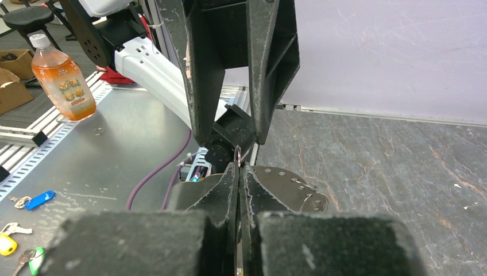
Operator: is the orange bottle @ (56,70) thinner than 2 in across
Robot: nope
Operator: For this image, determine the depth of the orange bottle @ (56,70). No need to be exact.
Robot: ~0.53 m
